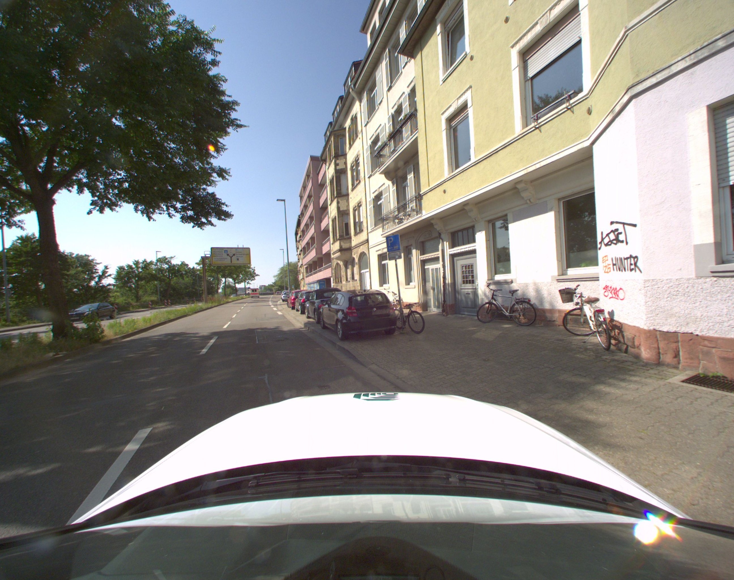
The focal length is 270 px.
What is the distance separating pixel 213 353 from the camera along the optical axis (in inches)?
284

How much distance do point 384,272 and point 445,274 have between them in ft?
21.9

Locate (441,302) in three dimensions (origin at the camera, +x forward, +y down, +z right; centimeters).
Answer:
(1221, 63, 309)

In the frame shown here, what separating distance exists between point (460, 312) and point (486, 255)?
267 cm

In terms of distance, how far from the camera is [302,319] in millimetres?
13913

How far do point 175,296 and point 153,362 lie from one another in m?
71.7

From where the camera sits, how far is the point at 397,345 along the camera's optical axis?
6.89 metres

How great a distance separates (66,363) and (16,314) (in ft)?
90.0

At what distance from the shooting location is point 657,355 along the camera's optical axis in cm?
411

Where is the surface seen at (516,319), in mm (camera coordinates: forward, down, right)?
(8341, 939, 4398)

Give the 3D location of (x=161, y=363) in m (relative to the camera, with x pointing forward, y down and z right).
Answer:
(6.45, 1.73, -4.94)

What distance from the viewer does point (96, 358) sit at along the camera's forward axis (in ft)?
24.0

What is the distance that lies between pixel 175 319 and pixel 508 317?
19.7 m

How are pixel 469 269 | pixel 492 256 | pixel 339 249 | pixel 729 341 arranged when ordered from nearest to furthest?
pixel 729 341, pixel 492 256, pixel 469 269, pixel 339 249

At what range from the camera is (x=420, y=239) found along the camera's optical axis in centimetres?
1310

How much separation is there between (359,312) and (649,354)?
5689 millimetres

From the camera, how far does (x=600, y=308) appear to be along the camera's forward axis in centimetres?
492

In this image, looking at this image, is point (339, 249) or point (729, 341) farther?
point (339, 249)

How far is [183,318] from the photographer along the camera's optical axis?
1933 centimetres

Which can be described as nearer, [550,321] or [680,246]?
[680,246]

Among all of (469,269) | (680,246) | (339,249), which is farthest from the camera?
(339,249)

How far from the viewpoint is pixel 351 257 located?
74.0 ft

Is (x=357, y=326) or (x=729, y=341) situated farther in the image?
(x=357, y=326)
